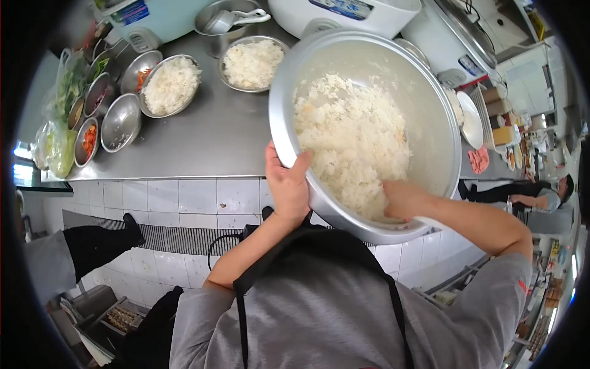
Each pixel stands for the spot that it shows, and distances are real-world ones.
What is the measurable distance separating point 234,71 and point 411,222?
0.48m

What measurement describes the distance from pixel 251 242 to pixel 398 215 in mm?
246

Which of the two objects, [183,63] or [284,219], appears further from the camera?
[183,63]

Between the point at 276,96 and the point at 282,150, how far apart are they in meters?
0.08

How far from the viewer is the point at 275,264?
255 mm

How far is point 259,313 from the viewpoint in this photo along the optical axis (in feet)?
0.56

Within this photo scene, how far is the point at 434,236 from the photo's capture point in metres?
1.58

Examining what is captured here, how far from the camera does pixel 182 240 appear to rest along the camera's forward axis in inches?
43.88

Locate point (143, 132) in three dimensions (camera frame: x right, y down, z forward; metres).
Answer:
(-0.433, -0.133, 0.357)

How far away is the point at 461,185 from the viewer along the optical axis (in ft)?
5.40

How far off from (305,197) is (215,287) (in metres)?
0.21

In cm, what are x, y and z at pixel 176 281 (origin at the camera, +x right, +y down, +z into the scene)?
(-97.5, 75.5, 104.1)

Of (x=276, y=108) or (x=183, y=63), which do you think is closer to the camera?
(x=276, y=108)

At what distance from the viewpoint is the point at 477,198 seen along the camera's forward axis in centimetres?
175.2

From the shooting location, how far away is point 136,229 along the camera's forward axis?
1.01m

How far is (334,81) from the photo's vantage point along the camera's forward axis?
0.44 meters

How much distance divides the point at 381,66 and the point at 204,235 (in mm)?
1374

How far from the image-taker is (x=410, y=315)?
5.44 inches

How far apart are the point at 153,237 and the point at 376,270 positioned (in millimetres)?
1542

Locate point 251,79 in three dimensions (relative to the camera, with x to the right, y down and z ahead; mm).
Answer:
(-111, -214, 343)

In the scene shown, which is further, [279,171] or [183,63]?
[183,63]
